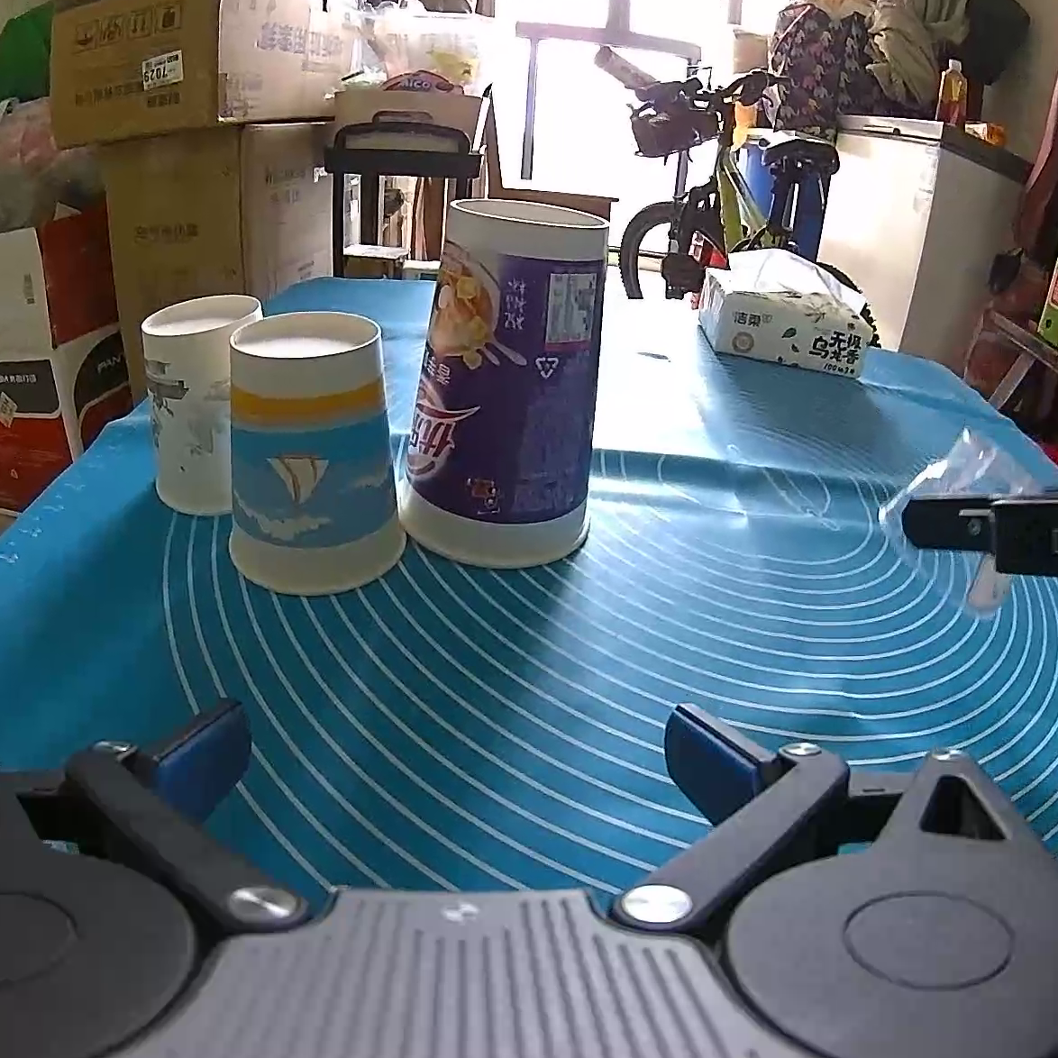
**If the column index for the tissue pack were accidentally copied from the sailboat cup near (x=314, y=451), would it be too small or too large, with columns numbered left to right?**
Too small

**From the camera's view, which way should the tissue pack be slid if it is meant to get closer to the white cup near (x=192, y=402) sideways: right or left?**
Left

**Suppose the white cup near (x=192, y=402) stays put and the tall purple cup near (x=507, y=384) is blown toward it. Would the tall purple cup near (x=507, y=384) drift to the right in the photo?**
No

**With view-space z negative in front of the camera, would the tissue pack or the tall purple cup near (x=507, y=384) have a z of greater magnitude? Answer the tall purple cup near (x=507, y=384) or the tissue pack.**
The tissue pack

